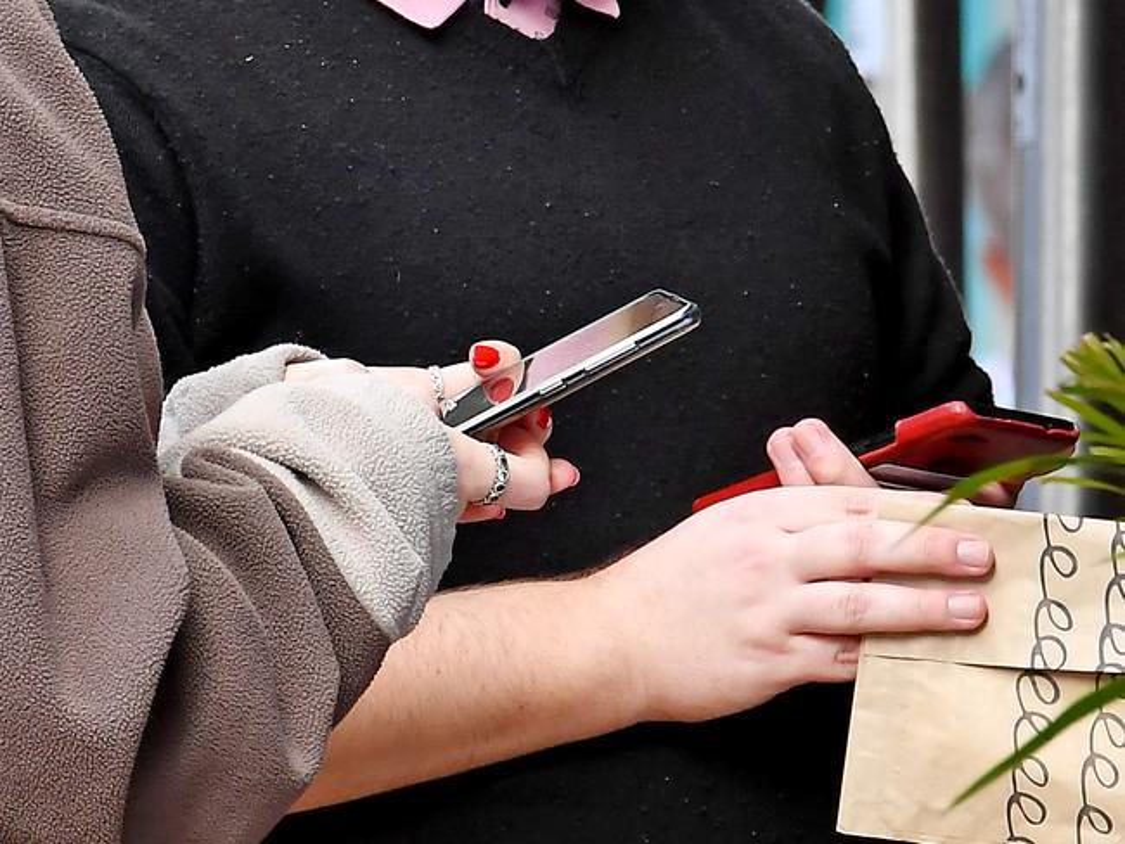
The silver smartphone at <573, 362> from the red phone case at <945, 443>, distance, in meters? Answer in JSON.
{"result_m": 0.170}
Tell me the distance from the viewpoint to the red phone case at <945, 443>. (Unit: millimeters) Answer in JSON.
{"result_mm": 1084}
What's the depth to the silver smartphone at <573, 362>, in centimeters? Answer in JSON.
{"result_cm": 103.6}
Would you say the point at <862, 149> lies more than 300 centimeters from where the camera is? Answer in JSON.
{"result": false}
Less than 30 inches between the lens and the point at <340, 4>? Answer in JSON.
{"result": false}
